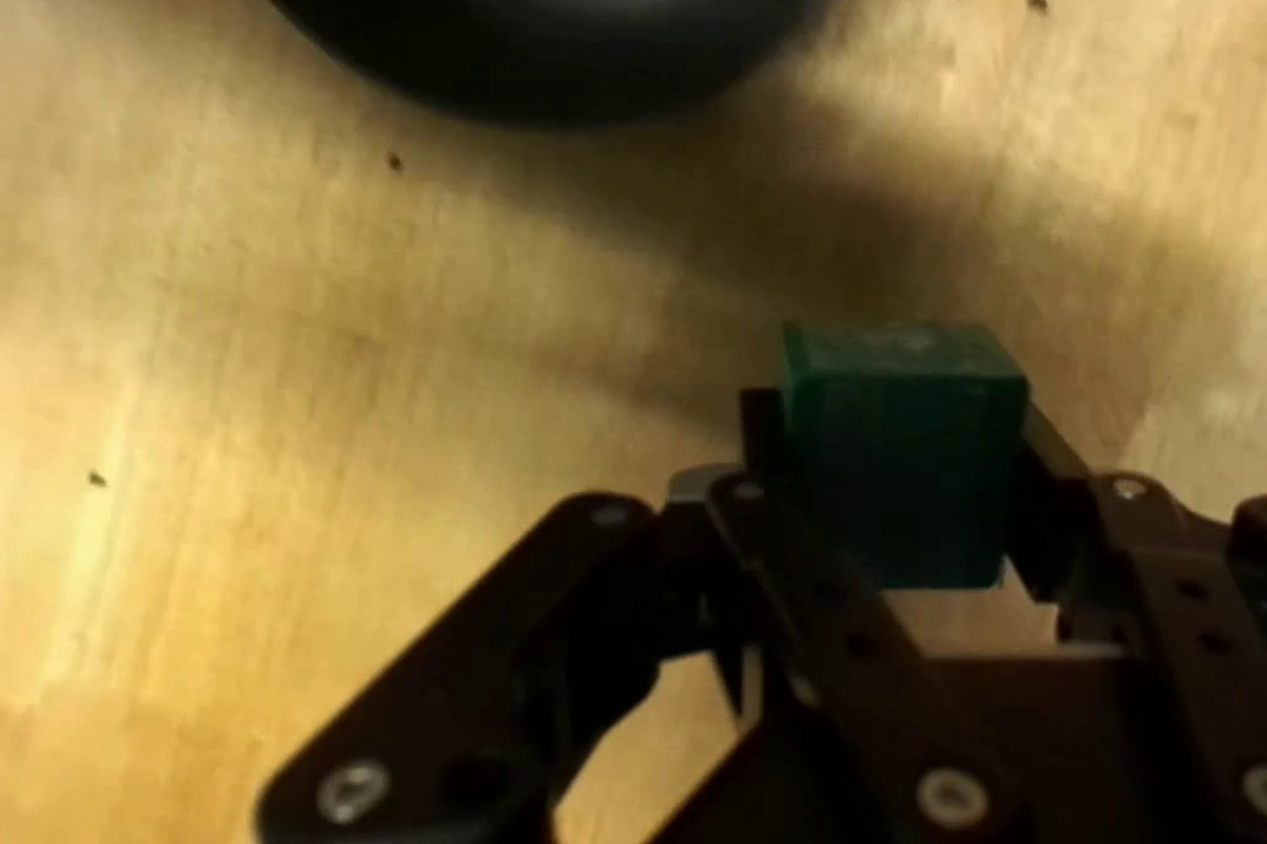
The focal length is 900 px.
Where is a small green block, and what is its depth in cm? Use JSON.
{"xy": [903, 477], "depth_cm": 14.4}
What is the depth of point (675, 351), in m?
0.285
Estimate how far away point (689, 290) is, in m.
0.283
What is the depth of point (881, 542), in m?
0.147
